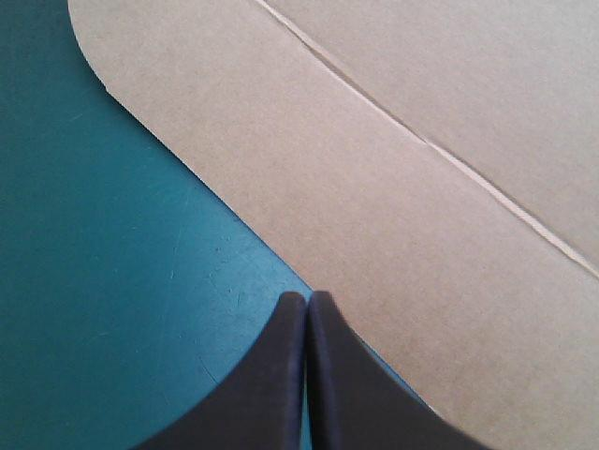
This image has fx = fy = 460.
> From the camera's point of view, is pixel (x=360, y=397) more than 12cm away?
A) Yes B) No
B
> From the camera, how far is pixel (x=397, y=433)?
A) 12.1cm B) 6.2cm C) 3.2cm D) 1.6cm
B
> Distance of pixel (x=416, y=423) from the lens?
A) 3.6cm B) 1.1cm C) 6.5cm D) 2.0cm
C
